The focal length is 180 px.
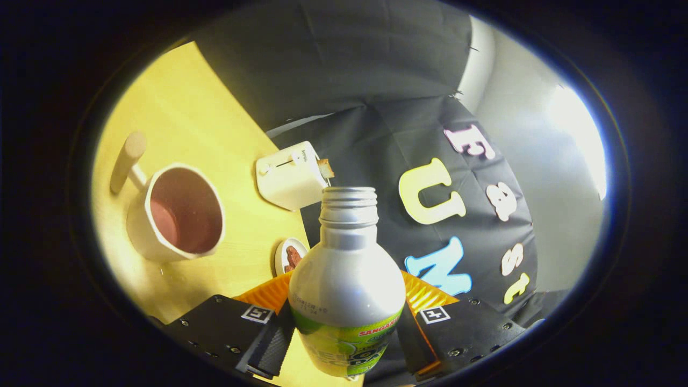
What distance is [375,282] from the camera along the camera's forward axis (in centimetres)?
7.4

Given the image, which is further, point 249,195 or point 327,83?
point 327,83

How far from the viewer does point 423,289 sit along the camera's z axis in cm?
9.2

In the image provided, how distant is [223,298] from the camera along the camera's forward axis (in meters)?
0.063

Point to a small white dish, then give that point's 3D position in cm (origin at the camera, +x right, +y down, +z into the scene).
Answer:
(290,255), at (-12.8, 14.1, 36.2)

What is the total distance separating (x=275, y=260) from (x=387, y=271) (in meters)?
0.298

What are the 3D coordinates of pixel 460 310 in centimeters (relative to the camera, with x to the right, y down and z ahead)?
(5.7, 6.4, 5.8)

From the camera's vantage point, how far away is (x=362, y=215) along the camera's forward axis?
0.273 feet

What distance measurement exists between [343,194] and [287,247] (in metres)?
0.340

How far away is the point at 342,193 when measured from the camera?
0.275ft

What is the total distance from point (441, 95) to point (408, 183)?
2.666 ft

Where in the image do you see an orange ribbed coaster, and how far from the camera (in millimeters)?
(269, 293), 88 millimeters

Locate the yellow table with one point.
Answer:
(188, 113)

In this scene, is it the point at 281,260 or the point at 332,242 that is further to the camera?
the point at 281,260

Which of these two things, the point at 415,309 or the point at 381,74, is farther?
the point at 381,74

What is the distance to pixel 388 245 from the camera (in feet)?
2.145

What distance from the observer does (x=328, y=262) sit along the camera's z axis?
7.9 centimetres

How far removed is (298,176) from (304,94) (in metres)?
0.601

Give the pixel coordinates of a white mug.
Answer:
(174, 215)

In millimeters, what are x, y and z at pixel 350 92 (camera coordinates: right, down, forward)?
(12, -626, 729)

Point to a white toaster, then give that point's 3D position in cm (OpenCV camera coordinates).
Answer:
[290, 174], at (-12.5, -6.4, 36.8)

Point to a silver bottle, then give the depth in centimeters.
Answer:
(346,279), 7.2 centimeters

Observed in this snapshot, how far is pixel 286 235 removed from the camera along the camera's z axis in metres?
0.431
